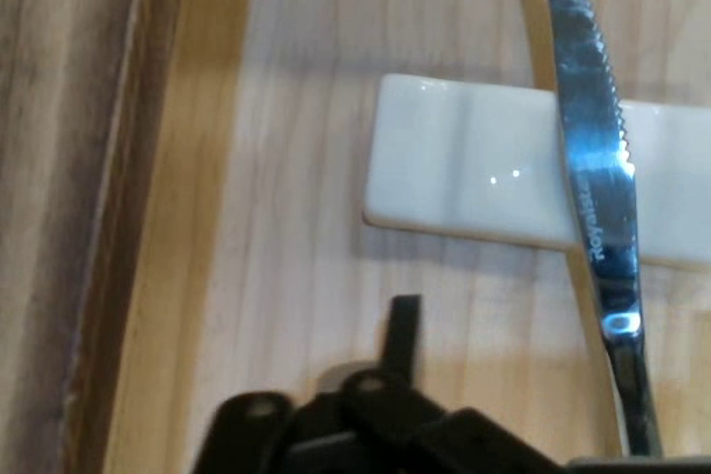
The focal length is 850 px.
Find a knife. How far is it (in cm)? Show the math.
Location: (593, 146)
Opposite edges: (571, 196), (635, 183)
Span in pixels = √((635 − 571)² + (196 − 183)²) = 65 px
True span ≈ 1.8 cm
Distance = focal length × true span / span in pixels = 850 × 1.8 / 65 = 23.5 cm
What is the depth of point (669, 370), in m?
0.245
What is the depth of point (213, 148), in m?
0.278
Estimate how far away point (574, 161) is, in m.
0.239
